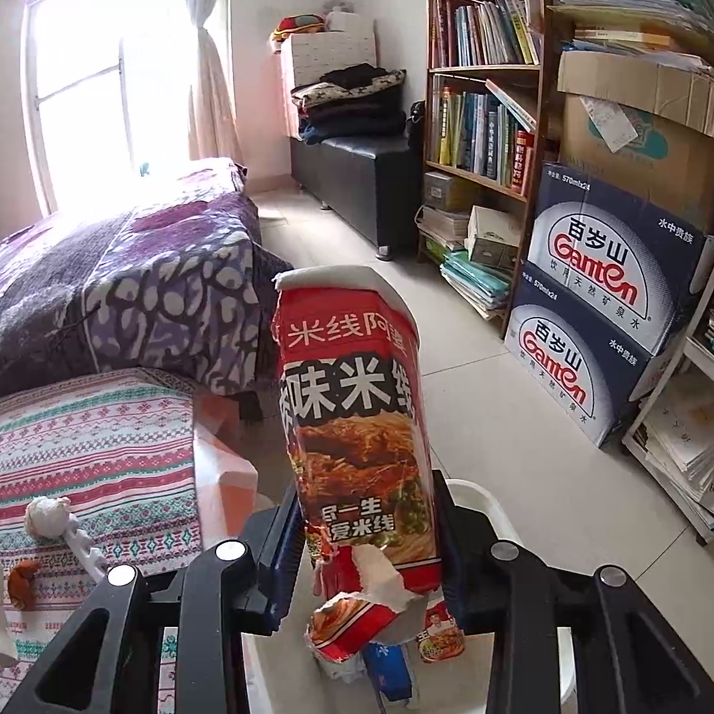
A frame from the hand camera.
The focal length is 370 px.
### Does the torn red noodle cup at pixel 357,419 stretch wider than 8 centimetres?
No.

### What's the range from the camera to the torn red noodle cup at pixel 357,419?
Estimated at 9 centimetres.

